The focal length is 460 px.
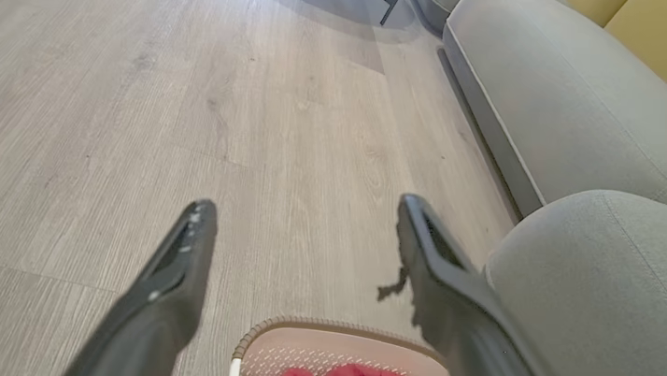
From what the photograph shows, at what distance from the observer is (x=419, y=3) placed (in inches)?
81.38

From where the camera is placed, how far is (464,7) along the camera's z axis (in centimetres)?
167.2

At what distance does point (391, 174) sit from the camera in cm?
106.9

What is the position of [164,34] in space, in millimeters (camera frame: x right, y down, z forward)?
(-407, -371, 1051)

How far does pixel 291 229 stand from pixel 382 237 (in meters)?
0.19

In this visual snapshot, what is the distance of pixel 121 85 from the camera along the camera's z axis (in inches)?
34.23

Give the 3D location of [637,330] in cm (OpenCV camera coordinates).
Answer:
(35.3, 16.5, 54.5)

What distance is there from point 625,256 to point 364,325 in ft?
1.25

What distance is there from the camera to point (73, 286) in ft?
1.92

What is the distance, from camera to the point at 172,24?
42.81 inches

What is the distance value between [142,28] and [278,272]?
2.258 feet

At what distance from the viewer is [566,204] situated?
2.300 feet

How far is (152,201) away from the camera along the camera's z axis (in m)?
0.72

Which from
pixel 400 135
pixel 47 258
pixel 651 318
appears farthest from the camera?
pixel 400 135

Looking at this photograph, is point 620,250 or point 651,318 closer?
point 651,318

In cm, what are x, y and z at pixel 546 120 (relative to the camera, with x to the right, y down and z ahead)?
(52.9, -17.2, 113.7)

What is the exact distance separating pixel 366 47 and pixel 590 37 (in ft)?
2.27

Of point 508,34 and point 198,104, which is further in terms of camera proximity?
point 508,34

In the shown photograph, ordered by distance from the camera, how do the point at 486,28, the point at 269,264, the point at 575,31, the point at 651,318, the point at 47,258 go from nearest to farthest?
the point at 651,318 → the point at 47,258 → the point at 269,264 → the point at 575,31 → the point at 486,28

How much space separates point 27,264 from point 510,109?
3.837 feet

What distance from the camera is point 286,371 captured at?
562mm

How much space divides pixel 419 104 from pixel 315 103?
40.6 centimetres

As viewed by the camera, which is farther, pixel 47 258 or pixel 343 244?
pixel 343 244
